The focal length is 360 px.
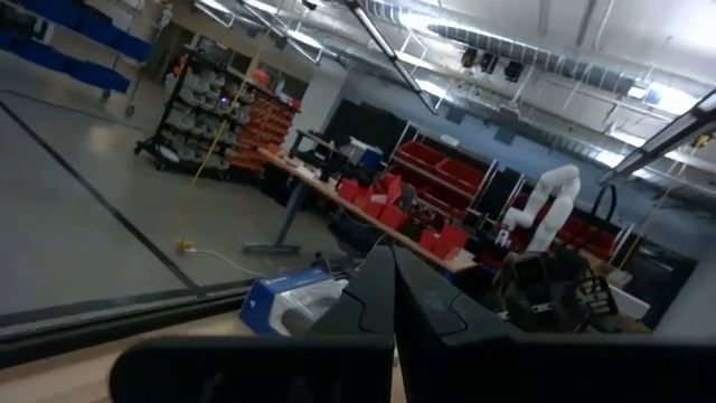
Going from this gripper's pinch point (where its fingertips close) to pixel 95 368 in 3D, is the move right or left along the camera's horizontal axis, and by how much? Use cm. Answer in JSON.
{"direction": "left", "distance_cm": 25.0}

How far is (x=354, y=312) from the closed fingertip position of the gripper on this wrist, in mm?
45

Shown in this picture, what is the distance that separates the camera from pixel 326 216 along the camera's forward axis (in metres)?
5.50

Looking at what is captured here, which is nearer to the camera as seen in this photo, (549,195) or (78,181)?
(549,195)

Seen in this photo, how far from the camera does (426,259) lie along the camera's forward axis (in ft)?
8.23

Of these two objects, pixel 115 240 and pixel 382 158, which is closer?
pixel 115 240

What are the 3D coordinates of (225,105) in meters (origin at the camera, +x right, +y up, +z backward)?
(-1.785, 1.310, -4.758)

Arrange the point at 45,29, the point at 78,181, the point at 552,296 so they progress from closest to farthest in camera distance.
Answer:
1. the point at 552,296
2. the point at 78,181
3. the point at 45,29

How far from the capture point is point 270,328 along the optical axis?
519mm

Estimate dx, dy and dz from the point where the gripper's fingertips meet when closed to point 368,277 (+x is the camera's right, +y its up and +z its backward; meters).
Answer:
(-0.008, 0.003, 0.027)

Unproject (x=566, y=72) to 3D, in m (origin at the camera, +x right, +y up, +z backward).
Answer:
(2.237, 1.445, -3.901)

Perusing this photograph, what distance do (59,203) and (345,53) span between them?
418.7 cm

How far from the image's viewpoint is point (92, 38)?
440.9 centimetres

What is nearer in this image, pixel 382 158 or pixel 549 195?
pixel 549 195

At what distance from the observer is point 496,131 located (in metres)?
5.12

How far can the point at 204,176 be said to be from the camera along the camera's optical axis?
4.93m

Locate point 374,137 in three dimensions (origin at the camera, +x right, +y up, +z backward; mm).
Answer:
(205, 1039, -5543)

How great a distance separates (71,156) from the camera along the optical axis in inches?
135.35

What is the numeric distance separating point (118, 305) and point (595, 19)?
4.31 metres

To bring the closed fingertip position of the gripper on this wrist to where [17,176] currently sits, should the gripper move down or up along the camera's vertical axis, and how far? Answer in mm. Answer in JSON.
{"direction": "up", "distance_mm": 233}

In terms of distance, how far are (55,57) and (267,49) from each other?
8.577 feet

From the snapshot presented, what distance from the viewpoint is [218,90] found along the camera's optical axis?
4.63 metres

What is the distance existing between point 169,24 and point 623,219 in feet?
21.31

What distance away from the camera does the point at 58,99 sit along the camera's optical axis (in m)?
4.66

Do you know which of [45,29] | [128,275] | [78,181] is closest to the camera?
[128,275]

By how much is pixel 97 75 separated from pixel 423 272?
5.95m

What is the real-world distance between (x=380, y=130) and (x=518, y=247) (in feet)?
10.91
